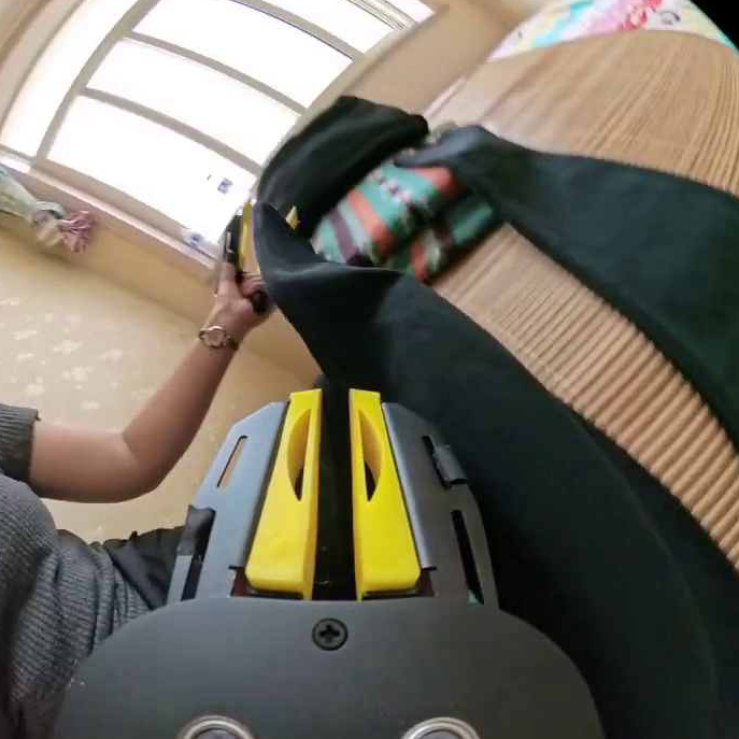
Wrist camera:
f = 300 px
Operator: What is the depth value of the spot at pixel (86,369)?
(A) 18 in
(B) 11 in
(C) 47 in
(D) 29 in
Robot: (D) 29 in
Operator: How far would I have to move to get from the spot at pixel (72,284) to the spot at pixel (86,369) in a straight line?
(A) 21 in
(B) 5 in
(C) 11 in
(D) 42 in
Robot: (A) 21 in
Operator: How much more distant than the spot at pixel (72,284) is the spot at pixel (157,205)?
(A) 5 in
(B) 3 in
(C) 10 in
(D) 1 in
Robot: (C) 10 in
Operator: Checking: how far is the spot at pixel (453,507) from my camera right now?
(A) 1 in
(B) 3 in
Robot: (B) 3 in
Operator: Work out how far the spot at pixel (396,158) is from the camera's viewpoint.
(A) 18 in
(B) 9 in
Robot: (A) 18 in
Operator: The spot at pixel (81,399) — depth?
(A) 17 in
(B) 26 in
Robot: (B) 26 in
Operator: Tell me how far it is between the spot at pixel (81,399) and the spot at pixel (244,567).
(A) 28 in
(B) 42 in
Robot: (B) 42 in
